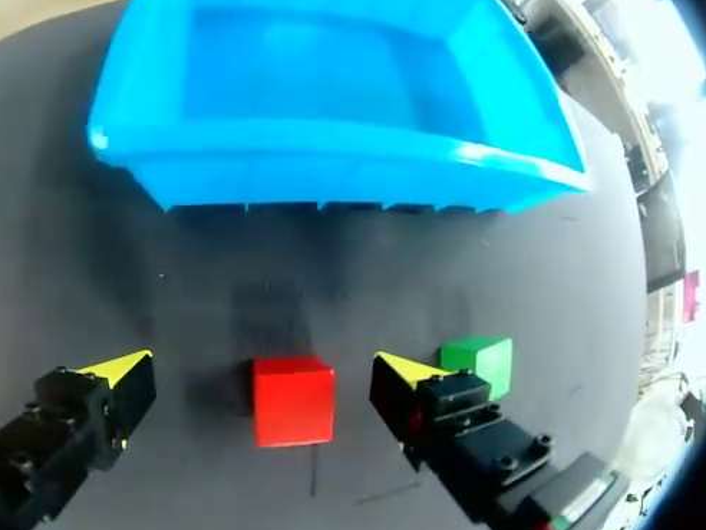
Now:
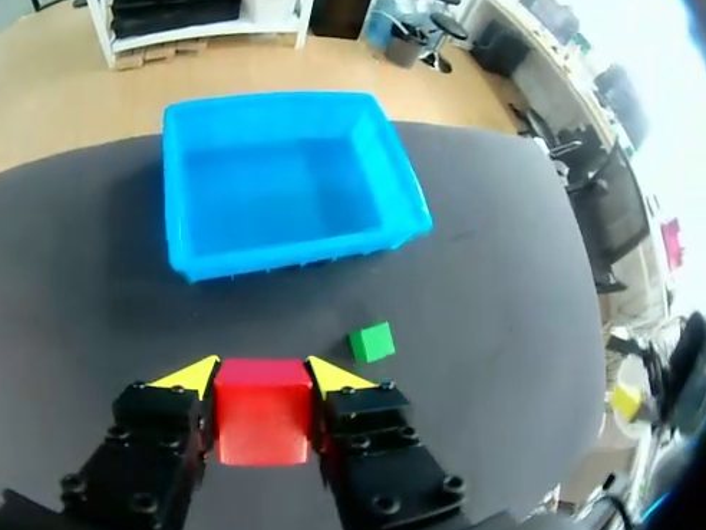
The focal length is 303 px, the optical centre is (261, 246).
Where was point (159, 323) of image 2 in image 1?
[97, 281]
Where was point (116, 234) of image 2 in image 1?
[62, 121]
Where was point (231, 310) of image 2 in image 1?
[236, 274]
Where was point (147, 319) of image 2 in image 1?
[77, 270]
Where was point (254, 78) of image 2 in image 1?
hidden
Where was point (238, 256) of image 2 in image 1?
[275, 135]
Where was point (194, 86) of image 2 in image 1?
hidden
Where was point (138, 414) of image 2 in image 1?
on the gripper
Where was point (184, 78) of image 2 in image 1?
hidden
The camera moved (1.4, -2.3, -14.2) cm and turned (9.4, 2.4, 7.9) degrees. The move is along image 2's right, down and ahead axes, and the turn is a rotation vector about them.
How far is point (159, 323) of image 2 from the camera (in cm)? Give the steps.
In image 1: (97, 281)
Lens distortion: too large to triangulate
Depth ≈ 26.6 cm
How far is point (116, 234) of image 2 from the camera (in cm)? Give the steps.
In image 1: (62, 121)
Lens distortion: too large to triangulate
Depth ≈ 29.4 cm
